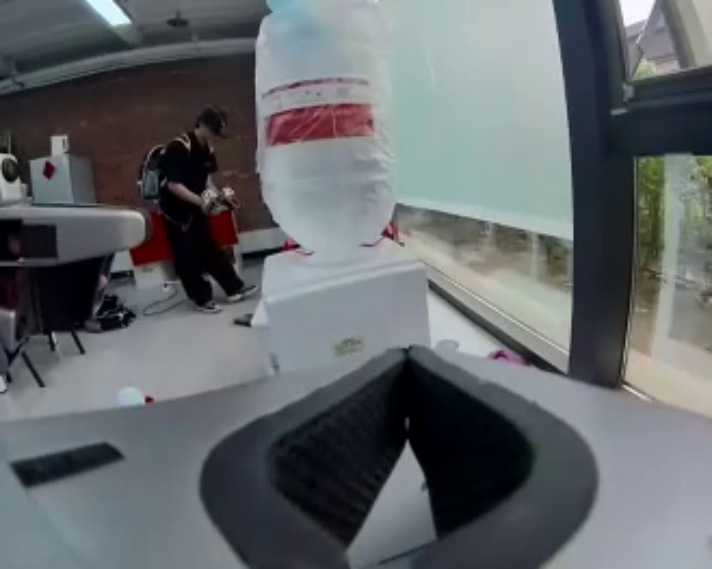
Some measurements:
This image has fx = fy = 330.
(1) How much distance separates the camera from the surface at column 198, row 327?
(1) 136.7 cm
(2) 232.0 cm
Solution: (2)
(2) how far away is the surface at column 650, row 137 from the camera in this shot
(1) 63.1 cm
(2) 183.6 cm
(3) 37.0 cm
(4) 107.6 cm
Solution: (3)
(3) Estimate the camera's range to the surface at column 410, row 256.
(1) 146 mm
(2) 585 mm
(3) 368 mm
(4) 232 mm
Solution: (2)
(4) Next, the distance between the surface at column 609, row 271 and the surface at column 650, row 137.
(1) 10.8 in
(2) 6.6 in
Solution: (1)
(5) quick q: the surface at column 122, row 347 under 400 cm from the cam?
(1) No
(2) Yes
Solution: (2)
